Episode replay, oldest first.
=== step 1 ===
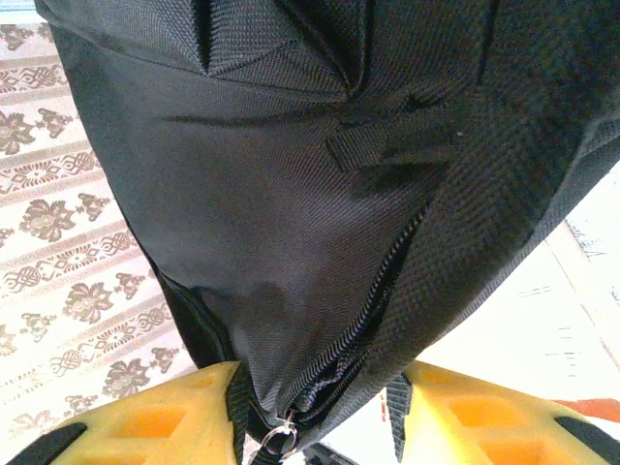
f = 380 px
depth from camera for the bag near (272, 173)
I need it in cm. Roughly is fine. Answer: About 14 cm
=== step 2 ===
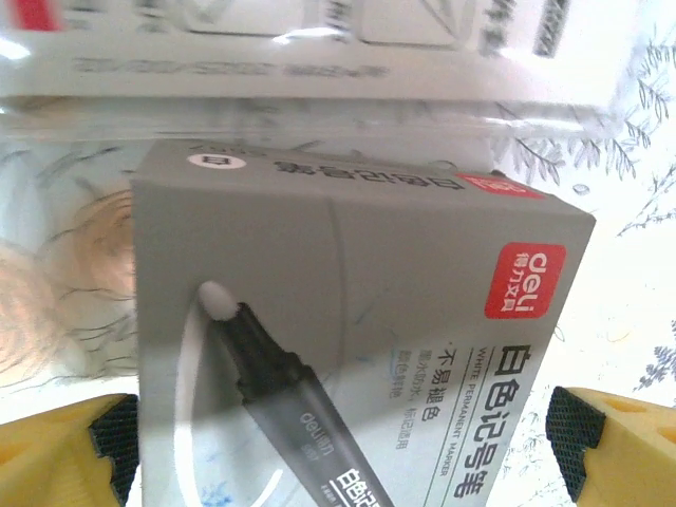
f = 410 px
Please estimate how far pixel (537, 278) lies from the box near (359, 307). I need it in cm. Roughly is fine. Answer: About 3 cm
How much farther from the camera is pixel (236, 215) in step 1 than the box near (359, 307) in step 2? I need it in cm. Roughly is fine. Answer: 10 cm
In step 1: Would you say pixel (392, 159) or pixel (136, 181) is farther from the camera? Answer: Pixel (136, 181)
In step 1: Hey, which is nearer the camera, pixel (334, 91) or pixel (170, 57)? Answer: Pixel (334, 91)
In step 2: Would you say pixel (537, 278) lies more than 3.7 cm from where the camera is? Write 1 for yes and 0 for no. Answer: 1
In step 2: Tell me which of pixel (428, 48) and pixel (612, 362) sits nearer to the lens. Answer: Pixel (428, 48)
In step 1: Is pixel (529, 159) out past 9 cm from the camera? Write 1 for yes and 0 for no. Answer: 0
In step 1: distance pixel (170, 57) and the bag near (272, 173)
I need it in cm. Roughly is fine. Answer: About 6 cm
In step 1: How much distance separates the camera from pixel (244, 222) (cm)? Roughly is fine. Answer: About 16 cm
